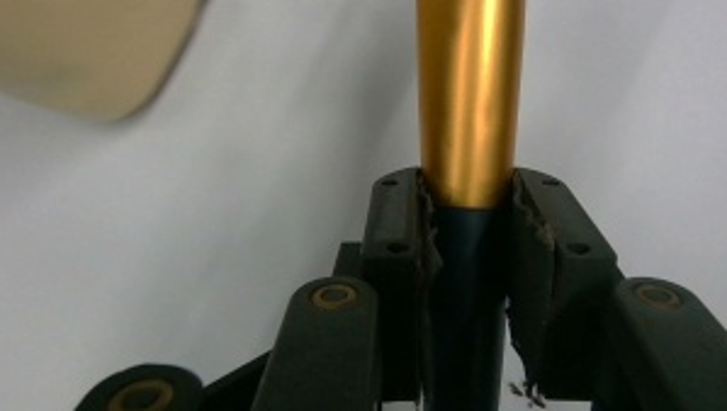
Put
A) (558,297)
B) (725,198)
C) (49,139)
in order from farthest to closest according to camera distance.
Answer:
(49,139) > (725,198) > (558,297)

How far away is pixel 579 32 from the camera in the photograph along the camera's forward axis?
0.517 feet

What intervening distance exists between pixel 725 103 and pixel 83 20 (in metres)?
0.180

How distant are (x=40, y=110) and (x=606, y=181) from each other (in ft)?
0.641

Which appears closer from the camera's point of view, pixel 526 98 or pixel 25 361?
pixel 526 98

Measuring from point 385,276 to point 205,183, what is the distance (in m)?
0.121

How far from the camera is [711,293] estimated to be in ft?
0.465

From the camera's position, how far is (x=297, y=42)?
0.179m

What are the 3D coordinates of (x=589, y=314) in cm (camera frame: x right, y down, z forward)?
(3.2, 1.6, 7.3)

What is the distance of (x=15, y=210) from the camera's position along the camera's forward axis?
0.647 feet

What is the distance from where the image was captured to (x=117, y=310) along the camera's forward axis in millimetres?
184

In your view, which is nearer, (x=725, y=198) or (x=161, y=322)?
(x=725, y=198)

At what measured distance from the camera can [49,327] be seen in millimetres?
189

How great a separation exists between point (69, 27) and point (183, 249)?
0.241 feet

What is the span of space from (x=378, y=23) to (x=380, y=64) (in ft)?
0.047

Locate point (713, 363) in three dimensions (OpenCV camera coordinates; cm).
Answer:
(3.9, 1.8, 5.6)

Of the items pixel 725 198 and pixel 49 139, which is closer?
pixel 725 198

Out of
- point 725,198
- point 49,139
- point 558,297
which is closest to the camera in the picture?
point 558,297

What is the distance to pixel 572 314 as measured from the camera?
73 mm

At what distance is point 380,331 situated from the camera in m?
0.071

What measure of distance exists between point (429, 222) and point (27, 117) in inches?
6.85

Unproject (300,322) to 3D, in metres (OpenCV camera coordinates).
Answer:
(-0.008, 0.015, 0.068)

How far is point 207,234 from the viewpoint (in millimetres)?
179
